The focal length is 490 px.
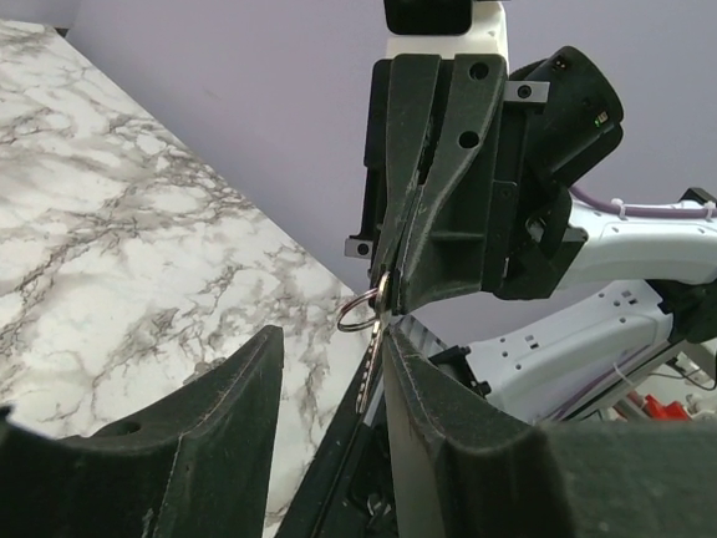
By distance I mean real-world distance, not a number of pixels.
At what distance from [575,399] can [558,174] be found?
1.947 ft

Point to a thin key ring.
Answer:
[357,310]

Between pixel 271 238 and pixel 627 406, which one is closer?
pixel 271 238

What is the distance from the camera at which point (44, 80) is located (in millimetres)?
651

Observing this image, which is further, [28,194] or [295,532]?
[28,194]

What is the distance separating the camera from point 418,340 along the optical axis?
0.802 meters

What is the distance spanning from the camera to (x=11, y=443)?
37mm

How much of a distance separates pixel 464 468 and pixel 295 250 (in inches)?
28.64

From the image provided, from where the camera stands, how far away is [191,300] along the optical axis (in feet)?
1.750

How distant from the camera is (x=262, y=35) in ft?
2.395

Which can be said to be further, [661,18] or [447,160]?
[661,18]

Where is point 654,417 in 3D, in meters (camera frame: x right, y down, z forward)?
(0.802, 0.404, 1.313)

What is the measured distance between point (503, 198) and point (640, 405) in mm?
1384

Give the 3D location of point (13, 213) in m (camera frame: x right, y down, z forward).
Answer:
(-0.333, -0.053, 0.461)

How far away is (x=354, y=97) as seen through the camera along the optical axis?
0.722 m

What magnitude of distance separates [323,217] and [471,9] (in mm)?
587

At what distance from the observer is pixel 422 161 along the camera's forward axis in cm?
19.7

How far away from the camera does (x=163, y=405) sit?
0.087 metres
